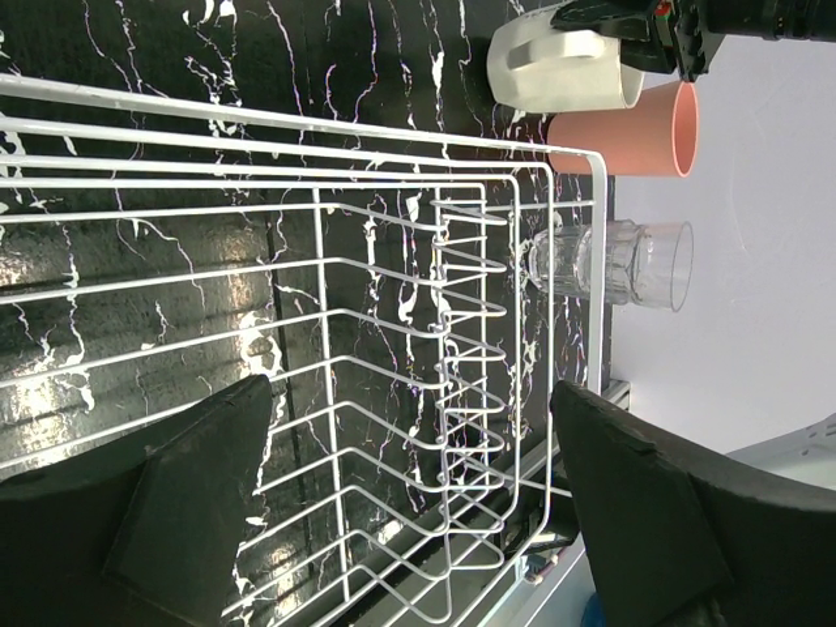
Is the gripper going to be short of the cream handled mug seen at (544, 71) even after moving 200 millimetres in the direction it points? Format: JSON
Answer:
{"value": true}
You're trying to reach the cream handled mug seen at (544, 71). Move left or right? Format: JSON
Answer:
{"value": "right"}
